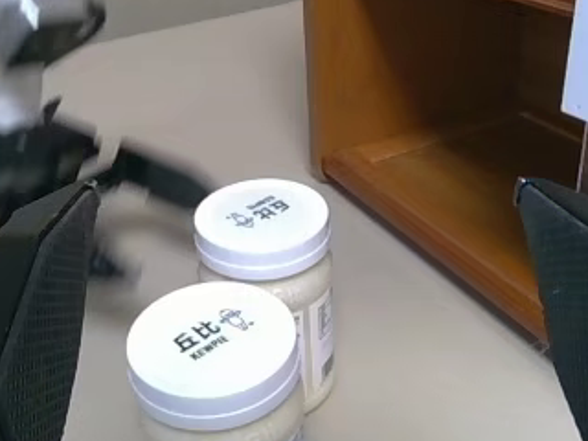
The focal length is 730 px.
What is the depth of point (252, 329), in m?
0.24
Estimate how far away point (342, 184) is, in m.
0.47
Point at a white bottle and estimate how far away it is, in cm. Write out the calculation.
Pixel: (212, 346)
Opposite edges: (141, 414), (302, 399)
Span in the image = √((302 - 141)² + (414 - 399)²) = 162 px
Actual span ≈ 5.3 cm
Distance = focal length × actual span / span in the image = 730 × 5.3 / 162 = 23.9 cm
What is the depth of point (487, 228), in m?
0.39
